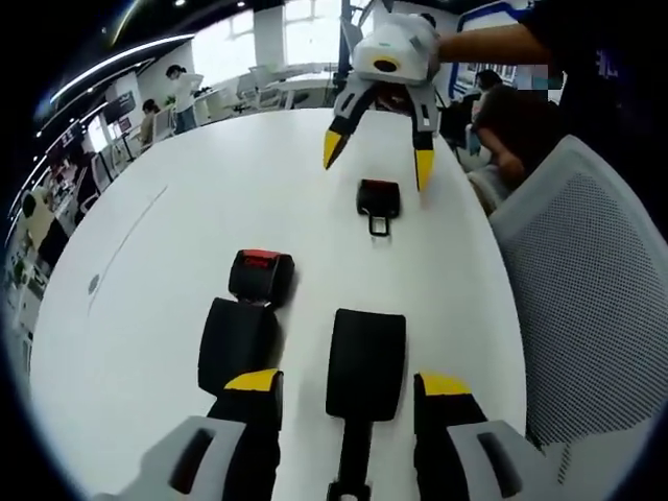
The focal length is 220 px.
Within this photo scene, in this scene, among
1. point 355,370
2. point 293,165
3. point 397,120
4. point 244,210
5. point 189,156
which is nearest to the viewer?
point 355,370

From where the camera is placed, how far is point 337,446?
4.77 inches

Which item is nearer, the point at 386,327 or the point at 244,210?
the point at 386,327

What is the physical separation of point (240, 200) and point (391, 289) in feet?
0.747

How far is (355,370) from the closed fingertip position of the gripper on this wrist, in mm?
18

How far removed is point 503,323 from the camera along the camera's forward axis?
17.5 cm

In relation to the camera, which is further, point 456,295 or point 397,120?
point 397,120

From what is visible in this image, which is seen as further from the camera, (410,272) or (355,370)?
(410,272)

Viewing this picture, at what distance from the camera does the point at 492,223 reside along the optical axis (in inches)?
10.46

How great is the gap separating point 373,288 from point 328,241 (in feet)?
0.227

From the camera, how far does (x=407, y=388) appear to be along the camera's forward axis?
0.483 feet

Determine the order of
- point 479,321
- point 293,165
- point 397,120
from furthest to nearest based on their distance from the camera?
1. point 397,120
2. point 293,165
3. point 479,321

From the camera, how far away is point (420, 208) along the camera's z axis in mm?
263

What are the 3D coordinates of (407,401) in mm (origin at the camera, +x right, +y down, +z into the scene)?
(48, 103, 142)

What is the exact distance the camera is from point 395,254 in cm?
22.0

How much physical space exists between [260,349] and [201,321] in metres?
0.078

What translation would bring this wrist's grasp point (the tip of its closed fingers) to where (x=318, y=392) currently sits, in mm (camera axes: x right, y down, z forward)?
(-23, 36, 30)

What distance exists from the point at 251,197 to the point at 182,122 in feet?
10.134

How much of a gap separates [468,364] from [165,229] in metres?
0.405

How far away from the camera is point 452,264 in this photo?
8.44 inches

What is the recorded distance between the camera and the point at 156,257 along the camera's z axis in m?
0.214

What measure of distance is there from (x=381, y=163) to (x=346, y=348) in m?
0.294

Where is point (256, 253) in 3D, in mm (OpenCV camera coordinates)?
(-75, -11, 178)

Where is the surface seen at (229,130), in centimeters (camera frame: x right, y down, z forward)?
(-31.9, -37.5, 46.7)

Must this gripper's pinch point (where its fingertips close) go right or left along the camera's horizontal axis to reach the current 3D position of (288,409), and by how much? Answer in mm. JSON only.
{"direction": "left", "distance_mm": 45}

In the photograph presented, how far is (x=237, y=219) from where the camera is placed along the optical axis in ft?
0.813

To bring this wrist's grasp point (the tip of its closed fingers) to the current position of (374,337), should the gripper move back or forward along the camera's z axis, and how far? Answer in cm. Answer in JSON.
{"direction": "forward", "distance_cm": 2.7}
